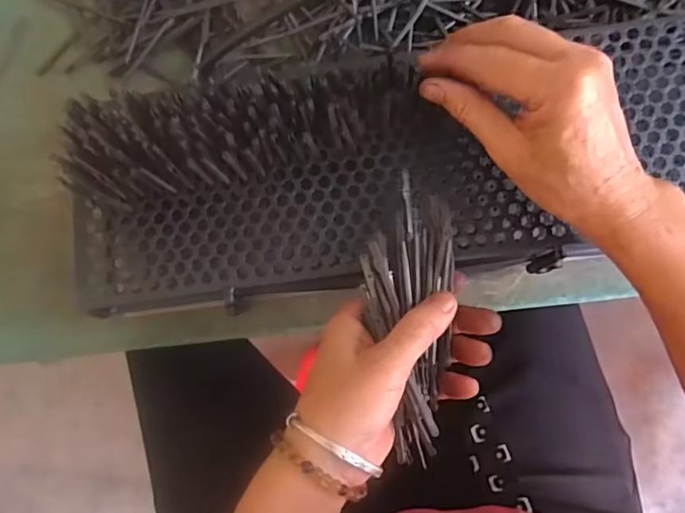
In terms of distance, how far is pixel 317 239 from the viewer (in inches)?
13.14

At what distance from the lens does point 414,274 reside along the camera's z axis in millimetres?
304

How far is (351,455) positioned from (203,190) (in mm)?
194

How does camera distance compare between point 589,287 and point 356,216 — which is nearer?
point 356,216

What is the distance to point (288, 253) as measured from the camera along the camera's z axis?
0.334 m

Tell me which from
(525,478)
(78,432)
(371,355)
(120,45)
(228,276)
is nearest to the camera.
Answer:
(371,355)

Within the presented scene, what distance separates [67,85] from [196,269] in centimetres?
24.5

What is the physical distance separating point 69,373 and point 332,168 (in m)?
0.869

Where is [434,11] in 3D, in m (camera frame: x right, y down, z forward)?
(0.074, -0.197, 0.422)

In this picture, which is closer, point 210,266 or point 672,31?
point 210,266

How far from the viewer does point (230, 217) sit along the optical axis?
0.344m

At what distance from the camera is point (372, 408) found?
10.62 inches

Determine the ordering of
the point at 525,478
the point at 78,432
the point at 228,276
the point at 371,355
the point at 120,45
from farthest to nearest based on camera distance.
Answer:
1. the point at 78,432
2. the point at 120,45
3. the point at 525,478
4. the point at 228,276
5. the point at 371,355

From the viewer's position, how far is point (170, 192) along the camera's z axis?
0.351 meters

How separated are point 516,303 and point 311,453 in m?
0.218

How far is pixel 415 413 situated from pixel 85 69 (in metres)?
0.399

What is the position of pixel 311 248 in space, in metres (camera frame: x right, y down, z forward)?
(-0.020, -0.005, 0.333)

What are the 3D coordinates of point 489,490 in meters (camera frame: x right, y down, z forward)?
(0.112, 0.179, 0.401)

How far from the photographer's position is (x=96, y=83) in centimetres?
45.5

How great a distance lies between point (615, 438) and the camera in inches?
17.65

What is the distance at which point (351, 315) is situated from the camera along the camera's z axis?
304mm

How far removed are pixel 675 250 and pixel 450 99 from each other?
0.443ft
